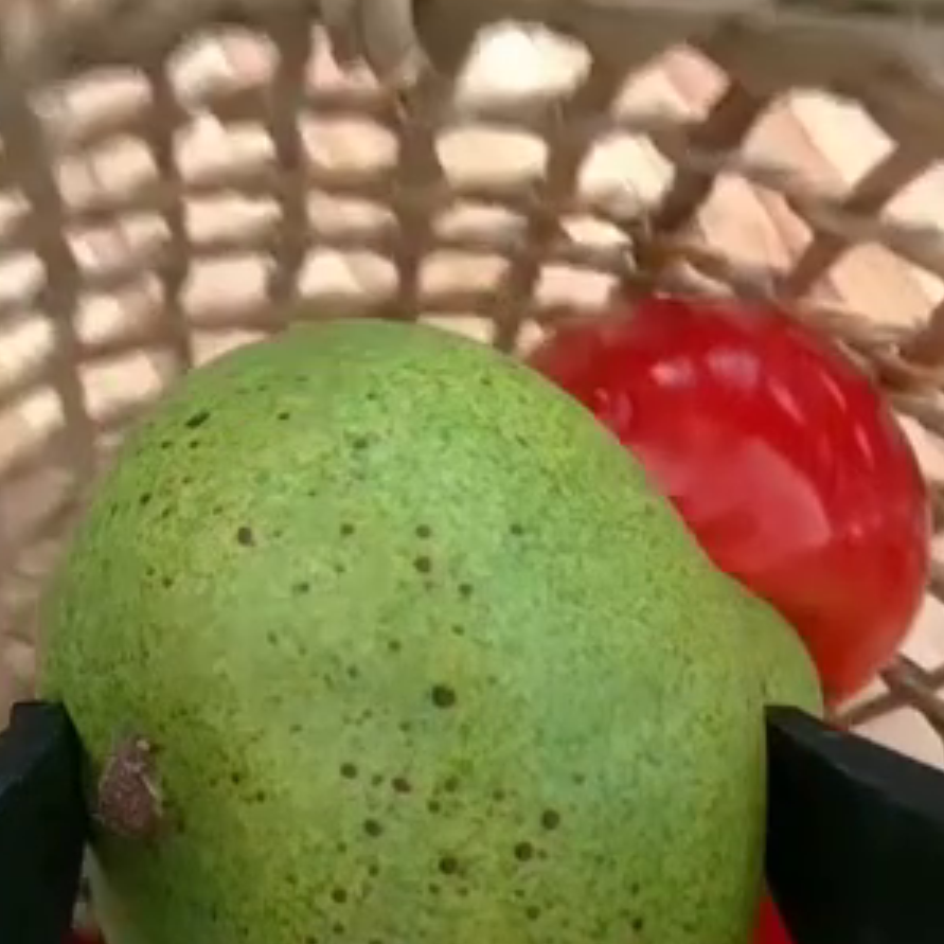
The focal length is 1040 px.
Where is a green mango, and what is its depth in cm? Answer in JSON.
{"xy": [405, 719], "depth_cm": 8.5}
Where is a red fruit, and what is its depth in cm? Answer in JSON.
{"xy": [770, 465], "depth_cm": 15.5}
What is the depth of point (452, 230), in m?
0.19
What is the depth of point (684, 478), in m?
0.16
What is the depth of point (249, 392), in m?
0.10
